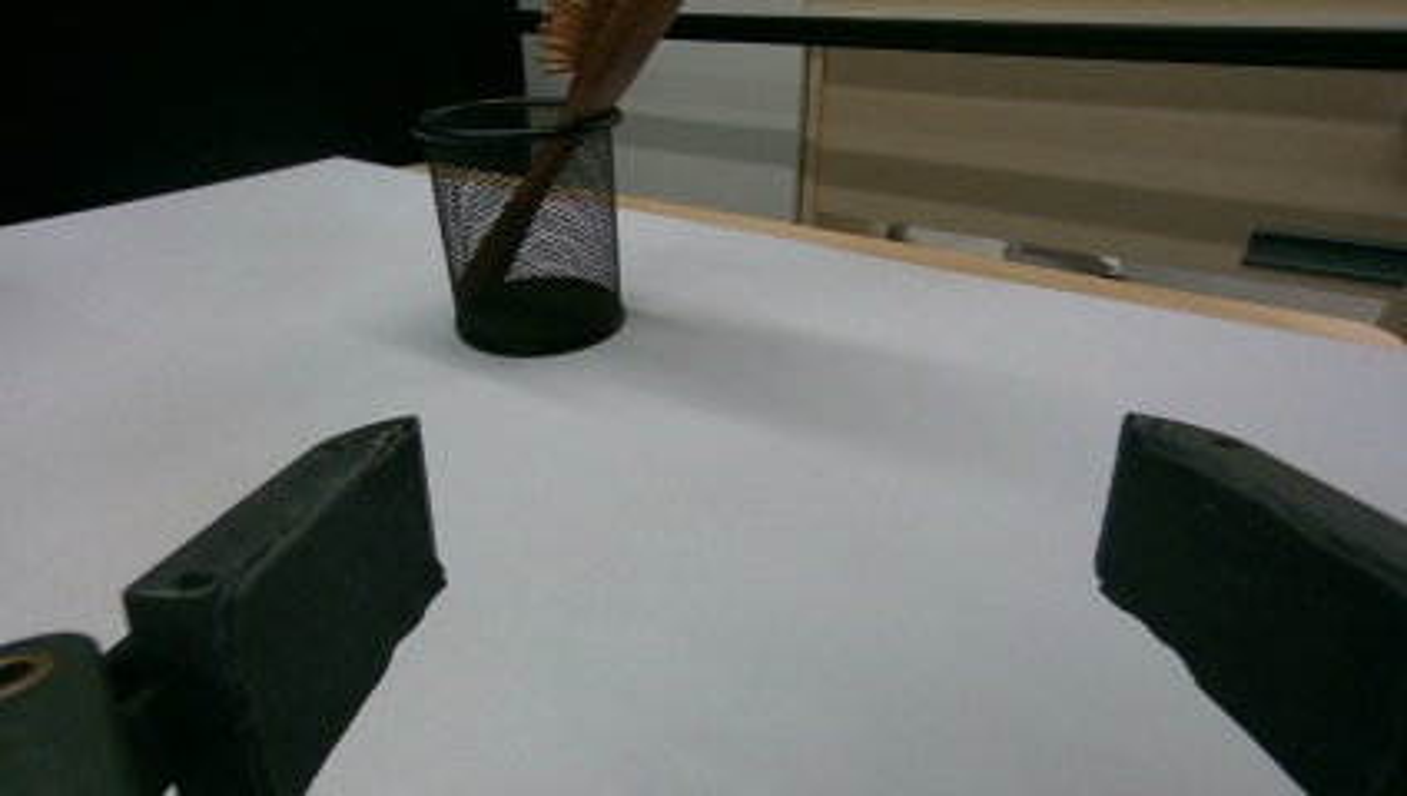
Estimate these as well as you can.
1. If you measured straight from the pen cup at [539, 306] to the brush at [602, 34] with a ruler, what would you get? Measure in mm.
Close to 114 millimeters.
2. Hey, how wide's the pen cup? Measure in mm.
76 millimeters or so.
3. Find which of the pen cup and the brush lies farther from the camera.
Farther: the pen cup
